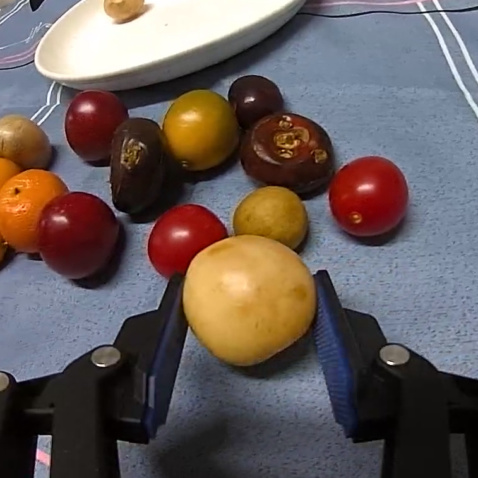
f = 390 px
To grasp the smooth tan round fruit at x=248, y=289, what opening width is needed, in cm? 3.5 cm.
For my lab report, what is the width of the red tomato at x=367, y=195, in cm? 3.0 cm.
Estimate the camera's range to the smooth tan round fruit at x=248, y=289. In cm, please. 9.5 cm.
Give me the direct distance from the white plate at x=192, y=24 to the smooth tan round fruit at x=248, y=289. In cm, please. 26.9 cm.
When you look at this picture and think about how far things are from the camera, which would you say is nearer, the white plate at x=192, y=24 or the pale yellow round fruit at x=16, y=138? The pale yellow round fruit.
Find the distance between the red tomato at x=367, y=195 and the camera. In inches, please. 5.3 in.
